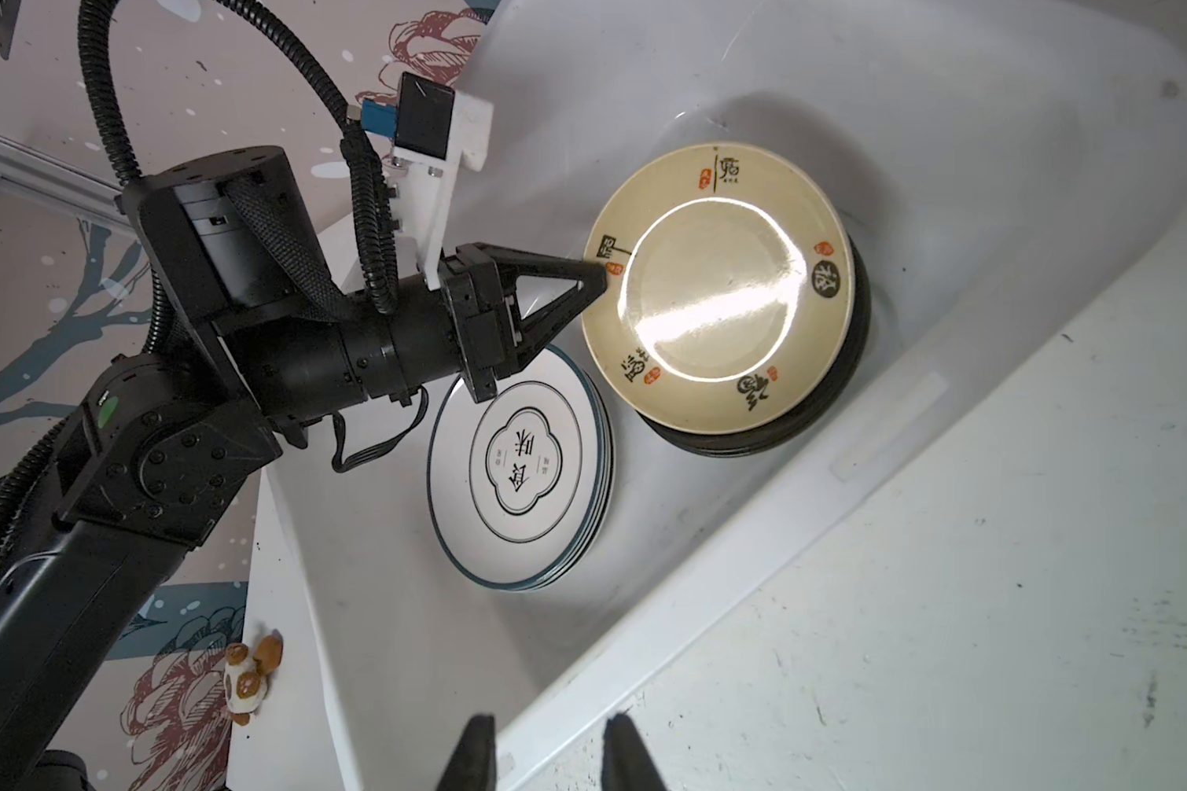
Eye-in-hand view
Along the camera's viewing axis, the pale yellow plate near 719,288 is 12.0 inches out.
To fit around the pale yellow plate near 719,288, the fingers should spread 5.3 inches.
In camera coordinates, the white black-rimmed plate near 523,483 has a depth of 16.0 inches.
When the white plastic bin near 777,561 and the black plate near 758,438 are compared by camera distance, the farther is the black plate.
